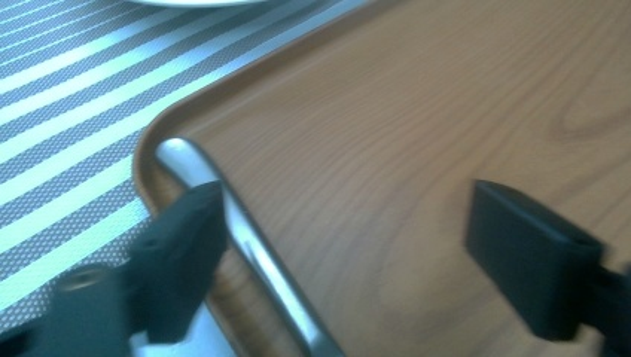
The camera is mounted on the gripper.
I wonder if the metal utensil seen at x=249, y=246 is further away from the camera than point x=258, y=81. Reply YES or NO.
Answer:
NO
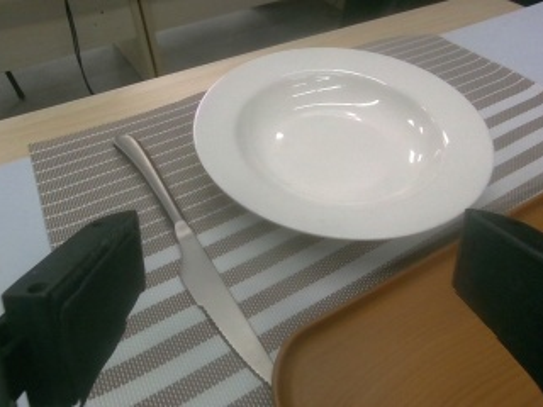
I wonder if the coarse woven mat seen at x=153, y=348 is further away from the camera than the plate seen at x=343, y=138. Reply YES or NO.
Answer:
NO
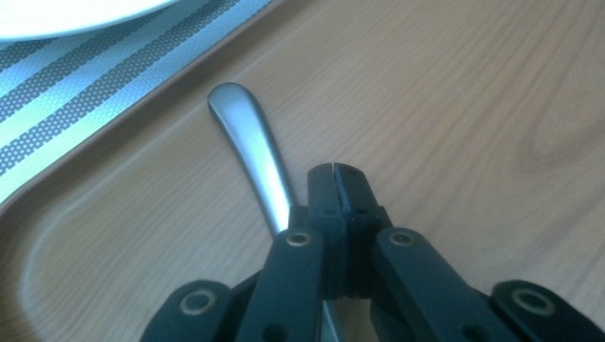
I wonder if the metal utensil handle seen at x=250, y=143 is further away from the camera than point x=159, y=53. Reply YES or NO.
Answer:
NO
